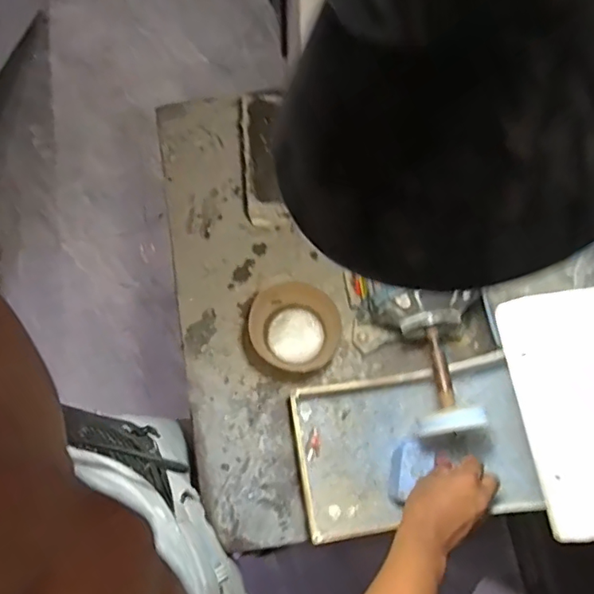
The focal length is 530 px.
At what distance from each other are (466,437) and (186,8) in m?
1.654

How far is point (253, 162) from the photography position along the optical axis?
794mm

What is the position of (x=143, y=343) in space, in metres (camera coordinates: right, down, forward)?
(-0.444, 0.136, 1.526)

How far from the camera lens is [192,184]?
2.784 feet

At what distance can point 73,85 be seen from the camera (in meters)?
1.737

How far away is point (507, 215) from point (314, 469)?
0.593m

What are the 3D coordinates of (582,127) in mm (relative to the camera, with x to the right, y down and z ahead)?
(93, -55, 176)

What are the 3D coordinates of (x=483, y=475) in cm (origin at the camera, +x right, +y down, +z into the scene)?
(22.2, 21.3, 62.2)

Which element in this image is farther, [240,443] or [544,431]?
[240,443]

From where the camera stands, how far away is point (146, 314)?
5.048ft

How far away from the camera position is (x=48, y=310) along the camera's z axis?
1.538 metres

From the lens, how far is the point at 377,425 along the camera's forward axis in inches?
28.27

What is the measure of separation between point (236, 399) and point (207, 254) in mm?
227

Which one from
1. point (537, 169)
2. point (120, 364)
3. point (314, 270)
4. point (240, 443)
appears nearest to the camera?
point (537, 169)

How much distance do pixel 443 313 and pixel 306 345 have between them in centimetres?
20.5

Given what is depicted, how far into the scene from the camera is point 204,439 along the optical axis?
702 millimetres

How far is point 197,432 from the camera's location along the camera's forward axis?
0.711m

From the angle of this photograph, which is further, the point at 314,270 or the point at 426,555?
the point at 314,270

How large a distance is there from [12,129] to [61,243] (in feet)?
1.206

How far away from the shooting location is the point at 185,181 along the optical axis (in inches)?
33.35

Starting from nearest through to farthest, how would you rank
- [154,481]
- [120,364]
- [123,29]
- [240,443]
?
[154,481]
[240,443]
[120,364]
[123,29]

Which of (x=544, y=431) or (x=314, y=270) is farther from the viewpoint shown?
(x=314, y=270)

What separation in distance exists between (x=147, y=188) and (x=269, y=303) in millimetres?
1032
